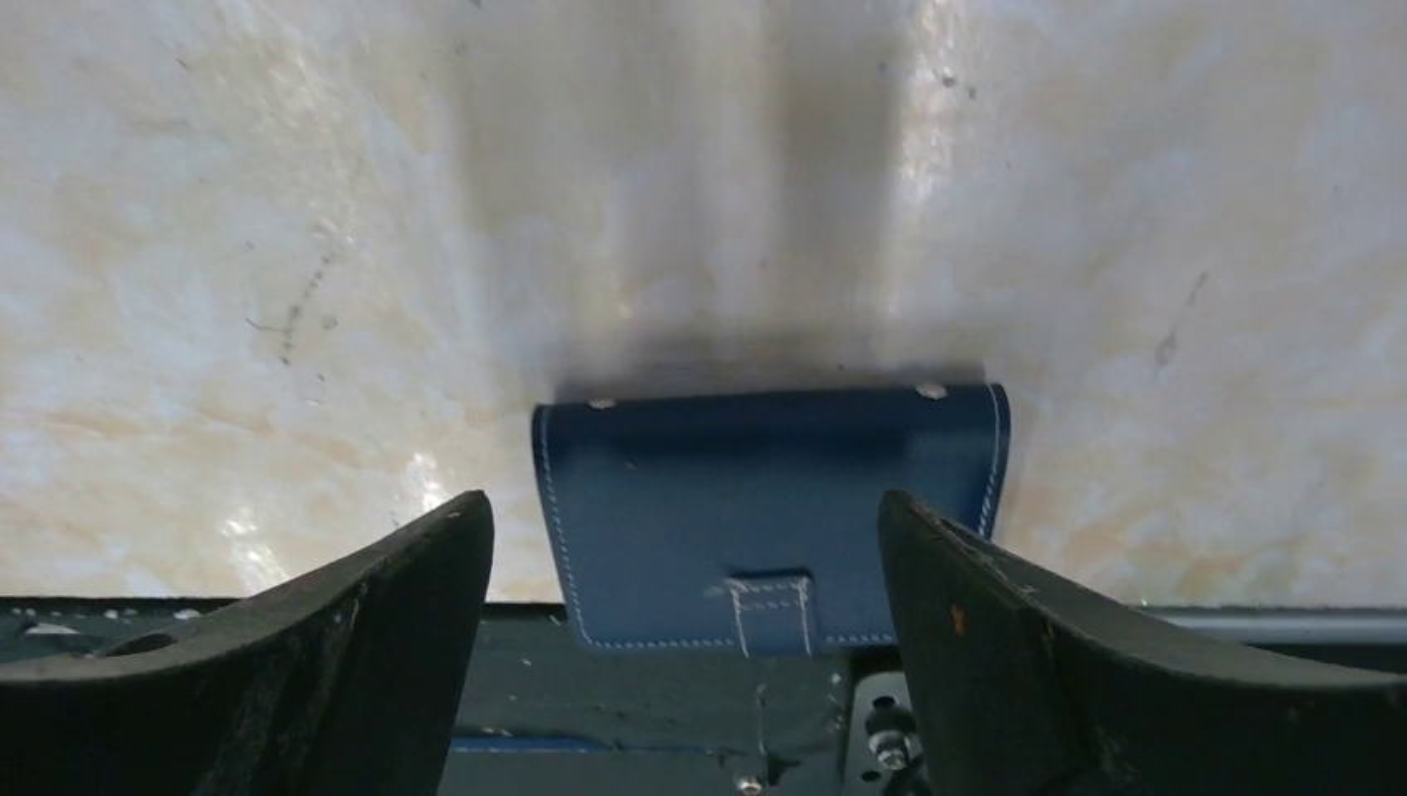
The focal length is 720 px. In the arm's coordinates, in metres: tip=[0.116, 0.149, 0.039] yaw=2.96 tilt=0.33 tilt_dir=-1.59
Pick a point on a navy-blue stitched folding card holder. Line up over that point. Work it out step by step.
Navy-blue stitched folding card holder: at (710, 493)
Where the gripper would land: (689, 463)
Offset right in the image ≈ 0.005 m
Offset up in the image ≈ -0.008 m
Image right, in the arm's axes = (cos(yaw), sin(yaw)) = (cos(2.96), sin(2.96)) = (-0.984, 0.181)
Image up, in the arm's axes = (-sin(yaw), cos(yaw)) = (-0.181, -0.984)
Move = offset right · image right + offset up · image up = 0.005 · (-0.984, 0.181) + (-0.008) · (-0.181, -0.984) = (-0.003, 0.009) m
New position = tip + move = (0.116, 0.149) + (-0.003, 0.009) = (0.113, 0.158) m
Length of the move = √((-0.003)² + 0.009²) = 0.009 m
Lined up already (within 0.02 m)? 0.009 < 0.02, so yes
